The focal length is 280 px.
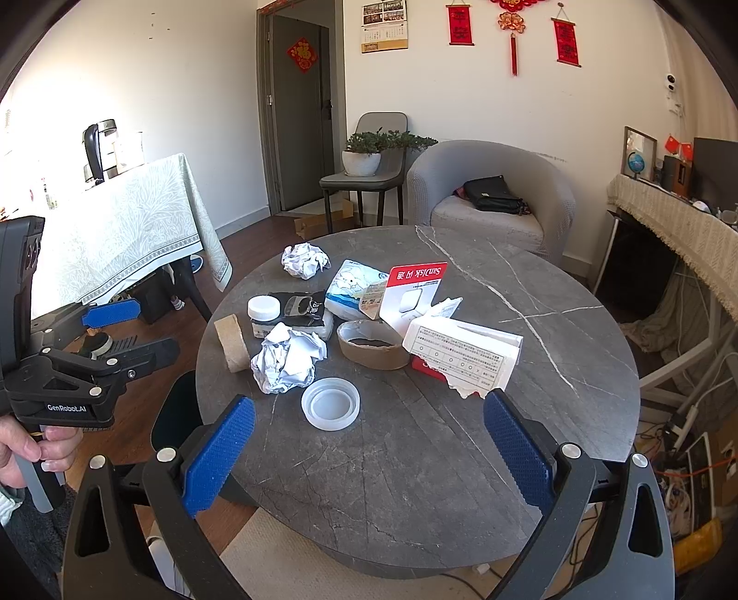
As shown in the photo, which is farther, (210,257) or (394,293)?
(210,257)

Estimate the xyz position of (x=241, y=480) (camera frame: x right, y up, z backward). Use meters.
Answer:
(-0.081, -0.108, -0.144)

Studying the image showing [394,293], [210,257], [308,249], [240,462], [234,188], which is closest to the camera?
[240,462]

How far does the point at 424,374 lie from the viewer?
21.7 centimetres

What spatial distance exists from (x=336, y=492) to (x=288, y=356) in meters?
0.093

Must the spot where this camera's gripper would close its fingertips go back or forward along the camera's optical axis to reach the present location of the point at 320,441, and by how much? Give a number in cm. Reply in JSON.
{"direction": "forward", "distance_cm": 4.2}

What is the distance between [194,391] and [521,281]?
666 mm

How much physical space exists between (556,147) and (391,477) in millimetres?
1734

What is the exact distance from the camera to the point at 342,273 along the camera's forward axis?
27.6cm

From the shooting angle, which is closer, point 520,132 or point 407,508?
point 407,508

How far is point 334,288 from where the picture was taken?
25.7 cm

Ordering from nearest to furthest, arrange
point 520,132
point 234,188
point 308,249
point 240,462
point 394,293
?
point 240,462, point 394,293, point 308,249, point 520,132, point 234,188

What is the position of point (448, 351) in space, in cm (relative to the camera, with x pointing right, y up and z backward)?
(5.1, -2.6, -17.5)

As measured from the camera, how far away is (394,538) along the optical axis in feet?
0.385

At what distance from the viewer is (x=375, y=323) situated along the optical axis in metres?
0.241

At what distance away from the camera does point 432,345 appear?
18.1 cm

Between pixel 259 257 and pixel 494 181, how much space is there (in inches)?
56.92

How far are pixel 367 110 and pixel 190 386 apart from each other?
182.0cm

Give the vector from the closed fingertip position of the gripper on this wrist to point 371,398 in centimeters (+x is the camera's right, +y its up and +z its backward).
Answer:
(0.1, -2.7, -7.2)

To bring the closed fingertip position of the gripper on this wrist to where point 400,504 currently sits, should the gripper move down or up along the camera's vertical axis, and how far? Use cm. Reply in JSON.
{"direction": "down", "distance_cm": 7.4}

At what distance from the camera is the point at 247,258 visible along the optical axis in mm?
1681

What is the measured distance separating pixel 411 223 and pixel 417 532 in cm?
117.8

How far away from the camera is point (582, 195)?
117.2cm

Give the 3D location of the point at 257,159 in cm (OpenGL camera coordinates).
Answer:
(-95.8, 131.0, -206.0)

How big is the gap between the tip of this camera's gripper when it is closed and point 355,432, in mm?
66

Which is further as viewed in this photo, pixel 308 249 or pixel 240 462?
pixel 308 249

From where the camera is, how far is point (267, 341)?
18.4 centimetres
